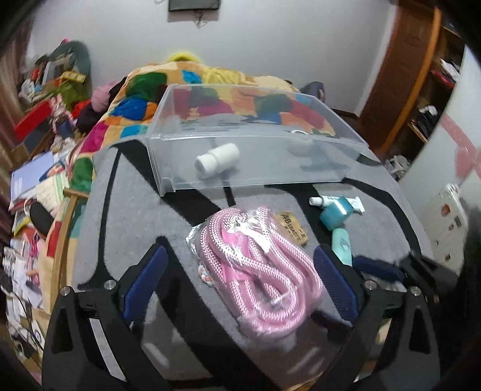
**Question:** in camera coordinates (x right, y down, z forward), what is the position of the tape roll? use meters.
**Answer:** (0.059, -0.051, 0.178)

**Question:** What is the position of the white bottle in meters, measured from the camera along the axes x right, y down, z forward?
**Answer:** (-0.021, -0.034, 0.176)

